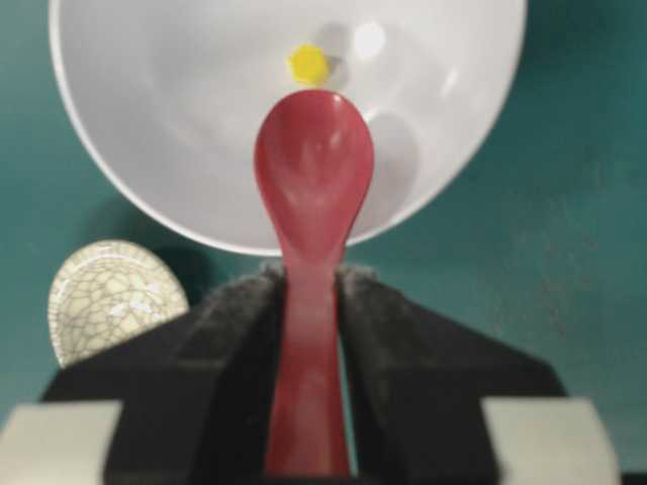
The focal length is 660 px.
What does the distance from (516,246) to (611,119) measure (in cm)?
5.9

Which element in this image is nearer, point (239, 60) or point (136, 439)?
point (136, 439)

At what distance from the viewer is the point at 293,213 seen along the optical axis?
0.573 ft

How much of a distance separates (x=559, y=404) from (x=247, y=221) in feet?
0.510

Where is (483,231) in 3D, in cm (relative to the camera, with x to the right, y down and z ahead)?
(6.6, -0.8, 26.5)

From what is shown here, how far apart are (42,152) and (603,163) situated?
0.786 feet

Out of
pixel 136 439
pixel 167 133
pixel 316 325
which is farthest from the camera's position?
pixel 167 133

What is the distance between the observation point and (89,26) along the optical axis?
225mm

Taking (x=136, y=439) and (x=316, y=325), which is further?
(x=316, y=325)

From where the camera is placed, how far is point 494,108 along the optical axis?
192mm

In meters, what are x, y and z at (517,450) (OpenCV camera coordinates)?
(0.021, 0.022, 0.071)

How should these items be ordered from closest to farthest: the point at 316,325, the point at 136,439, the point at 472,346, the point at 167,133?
the point at 136,439
the point at 472,346
the point at 316,325
the point at 167,133

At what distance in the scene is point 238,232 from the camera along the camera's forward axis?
0.216m

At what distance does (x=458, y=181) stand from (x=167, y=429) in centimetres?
21.0

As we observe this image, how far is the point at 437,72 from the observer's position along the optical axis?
22.5 centimetres

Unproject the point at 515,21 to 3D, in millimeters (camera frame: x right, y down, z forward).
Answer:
(57, -68, 192)

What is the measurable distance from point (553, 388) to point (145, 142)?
0.183 metres

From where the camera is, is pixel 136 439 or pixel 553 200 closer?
pixel 136 439

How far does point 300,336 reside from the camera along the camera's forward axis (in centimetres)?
15.6

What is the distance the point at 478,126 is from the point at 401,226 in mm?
82

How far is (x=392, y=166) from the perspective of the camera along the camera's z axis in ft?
0.721

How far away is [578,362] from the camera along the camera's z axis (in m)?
0.265

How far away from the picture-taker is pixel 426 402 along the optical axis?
0.079 meters
